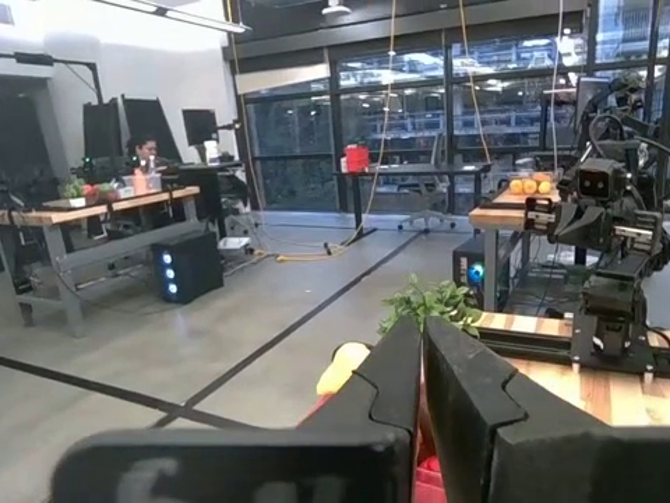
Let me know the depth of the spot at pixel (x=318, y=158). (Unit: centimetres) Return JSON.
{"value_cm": 544}
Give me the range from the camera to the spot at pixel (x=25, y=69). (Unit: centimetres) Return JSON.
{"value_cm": 371}
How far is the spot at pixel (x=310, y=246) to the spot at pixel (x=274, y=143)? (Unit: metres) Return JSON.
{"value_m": 1.63}
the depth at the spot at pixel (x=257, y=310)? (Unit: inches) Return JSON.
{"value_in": 133}
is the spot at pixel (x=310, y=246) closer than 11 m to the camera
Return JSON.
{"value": true}
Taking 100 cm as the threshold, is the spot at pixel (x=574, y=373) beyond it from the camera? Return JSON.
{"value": false}
